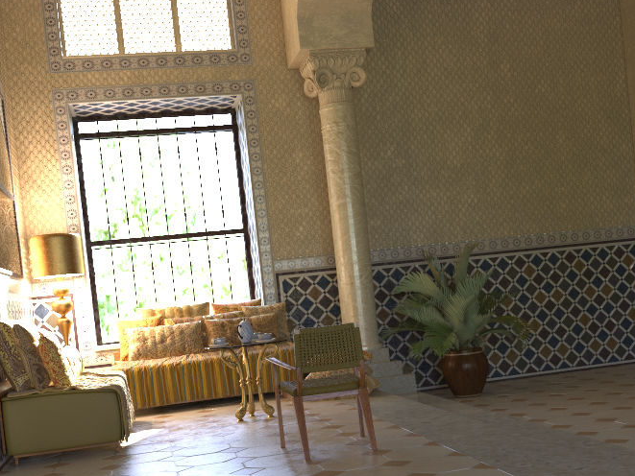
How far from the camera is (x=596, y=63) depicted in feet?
52.1

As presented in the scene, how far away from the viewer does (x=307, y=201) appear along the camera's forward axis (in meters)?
14.5

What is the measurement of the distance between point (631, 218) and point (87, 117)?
9.93 m

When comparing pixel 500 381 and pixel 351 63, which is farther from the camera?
pixel 500 381

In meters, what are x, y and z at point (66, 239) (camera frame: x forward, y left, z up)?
(12.61, 3.70, -0.03)

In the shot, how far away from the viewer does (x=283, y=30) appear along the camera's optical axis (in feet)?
48.2

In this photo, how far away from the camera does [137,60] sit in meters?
14.1

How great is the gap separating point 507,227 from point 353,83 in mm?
3877

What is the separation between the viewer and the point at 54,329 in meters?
13.5

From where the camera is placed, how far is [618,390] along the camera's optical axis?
12463 millimetres

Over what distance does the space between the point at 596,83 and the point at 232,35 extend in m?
6.65

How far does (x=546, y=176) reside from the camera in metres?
15.5

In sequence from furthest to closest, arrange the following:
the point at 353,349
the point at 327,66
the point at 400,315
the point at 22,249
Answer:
the point at 400,315
the point at 327,66
the point at 22,249
the point at 353,349

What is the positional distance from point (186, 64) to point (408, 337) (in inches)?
233

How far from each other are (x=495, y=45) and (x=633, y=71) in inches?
103

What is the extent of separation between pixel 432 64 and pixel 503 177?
234cm

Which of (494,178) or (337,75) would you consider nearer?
(337,75)

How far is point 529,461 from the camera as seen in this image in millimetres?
6665

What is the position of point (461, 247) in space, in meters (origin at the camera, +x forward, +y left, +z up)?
(15.04, -2.54, -0.17)

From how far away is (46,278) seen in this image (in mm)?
13543

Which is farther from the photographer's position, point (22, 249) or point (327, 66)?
point (327, 66)

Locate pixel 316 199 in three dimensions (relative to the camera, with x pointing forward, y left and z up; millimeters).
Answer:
(14563, 16, 652)

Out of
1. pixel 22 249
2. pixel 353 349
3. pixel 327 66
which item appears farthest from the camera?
pixel 327 66
